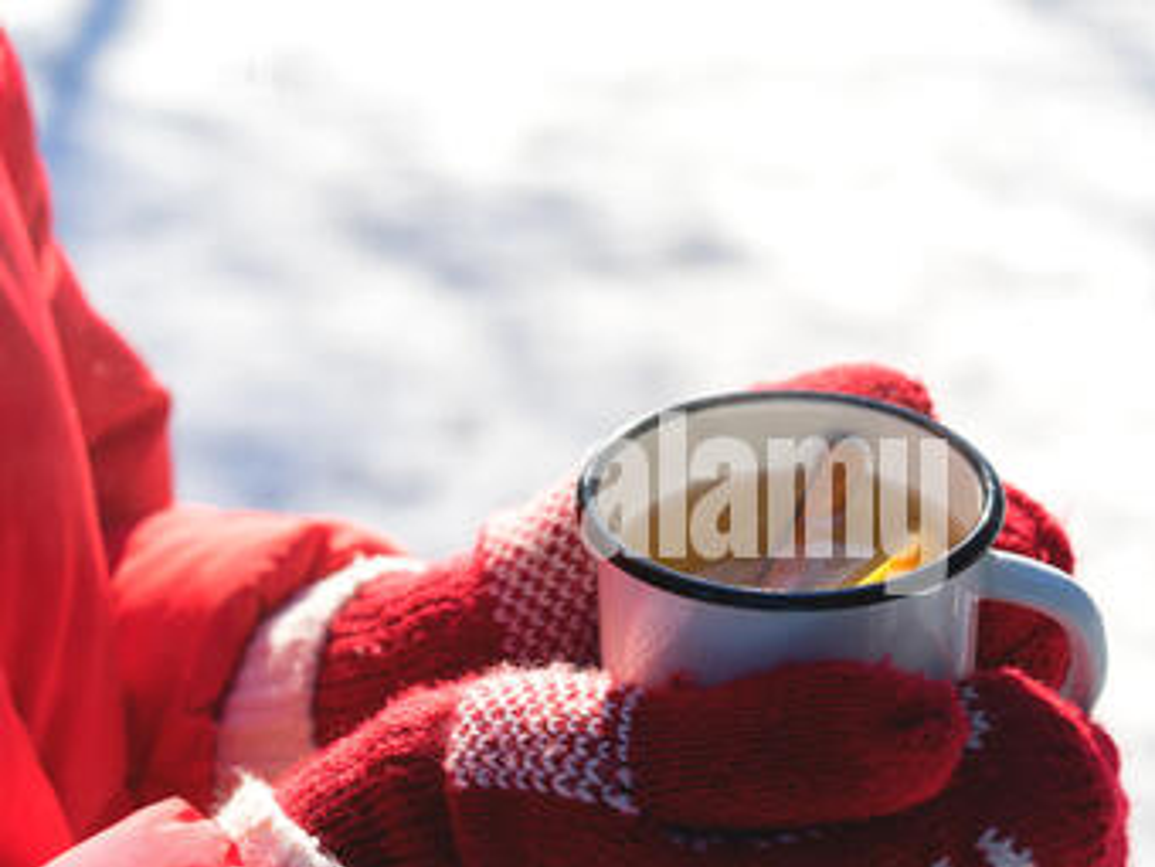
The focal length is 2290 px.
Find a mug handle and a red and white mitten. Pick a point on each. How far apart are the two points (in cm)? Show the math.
Mug handle: at (1061, 610), depth ~ 50.1 cm
Red and white mitten: at (691, 841), depth ~ 49.1 cm
Difference in the image plane ~ 9.4 cm
Depth difference = 50.1 - 49.1 = 1.0 cm
Total distance = sqrt(difference in the image plane**2 + depth difference**2) = sqrt(9.4**2 + 1.0**2) = 9.5 cm
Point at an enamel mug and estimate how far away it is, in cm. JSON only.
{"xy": [823, 617], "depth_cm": 46.8}
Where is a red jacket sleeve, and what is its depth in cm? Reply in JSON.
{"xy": [205, 623], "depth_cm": 59.4}
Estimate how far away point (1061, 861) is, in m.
0.495
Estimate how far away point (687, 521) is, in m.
0.518
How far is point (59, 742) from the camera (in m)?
0.559
